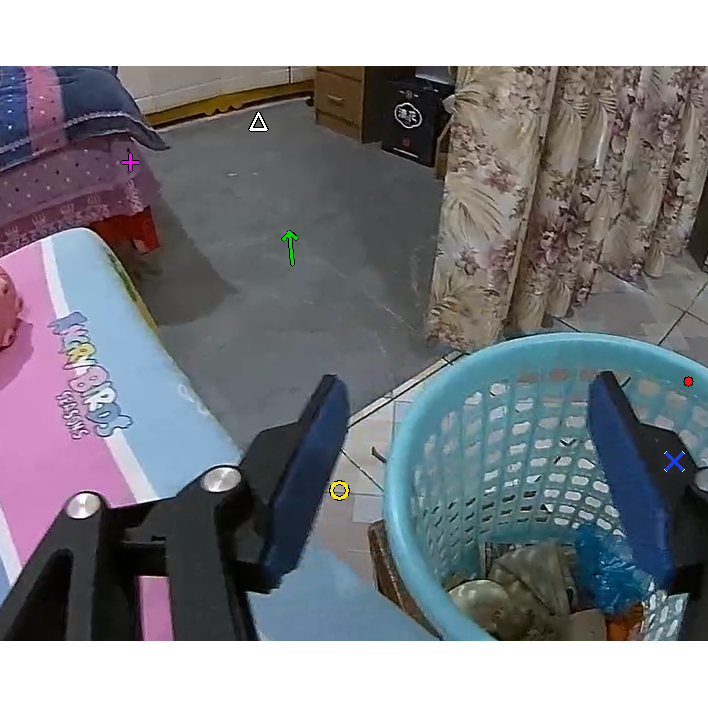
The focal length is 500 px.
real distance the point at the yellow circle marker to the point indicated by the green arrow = 87.0cm
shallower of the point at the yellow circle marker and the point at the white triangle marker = the point at the yellow circle marker
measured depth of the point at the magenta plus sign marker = 96.8cm
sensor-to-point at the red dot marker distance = 29.1cm
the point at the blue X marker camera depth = 7.7cm
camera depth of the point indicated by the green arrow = 144.2cm
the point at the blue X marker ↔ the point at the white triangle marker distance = 250.5cm
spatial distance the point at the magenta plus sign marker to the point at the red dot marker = 108.8cm
